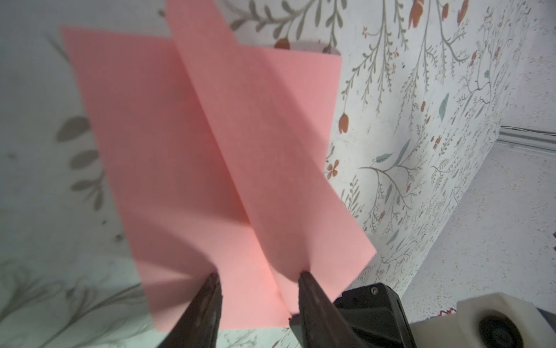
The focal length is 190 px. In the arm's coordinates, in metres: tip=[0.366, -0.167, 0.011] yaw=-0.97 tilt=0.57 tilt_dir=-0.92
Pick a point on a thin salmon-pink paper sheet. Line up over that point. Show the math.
Thin salmon-pink paper sheet: pixel (209, 114)
Where the gripper would land: (247, 265)
Gap right in the picture ≈ -0.013 m
Gap up in the picture ≈ 0.075 m
Picture right, in the arm's axes = (cos(yaw), sin(yaw)) = (cos(-0.97), sin(-0.97)) = (0.565, -0.825)
Picture up, in the arm's axes = (-sin(yaw), cos(yaw)) = (0.825, 0.565)
Move = gap right × picture right + gap up × picture up = -0.013 × (0.565, -0.825) + 0.075 × (0.825, 0.565) = (0.055, 0.053) m
Target = tip + move = (0.366, -0.167) + (0.055, 0.053) = (0.421, -0.114) m
Length of the move = √(0.055² + 0.053²) = 0.076 m
Already lined up (within 0.02 m)? 0.076 ≥ 0.02, so no
